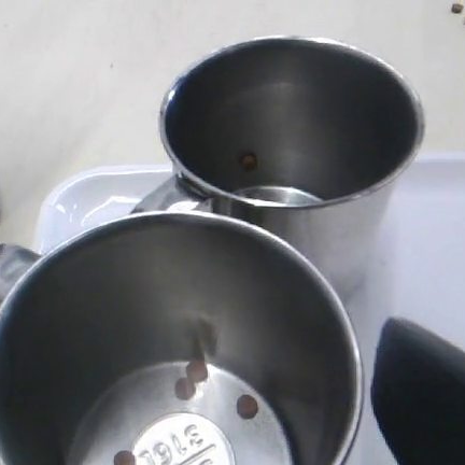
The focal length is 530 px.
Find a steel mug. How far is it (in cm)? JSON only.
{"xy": [293, 134], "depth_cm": 22.8}
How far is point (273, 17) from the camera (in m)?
0.38
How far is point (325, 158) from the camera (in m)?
0.23
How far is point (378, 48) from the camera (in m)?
0.34
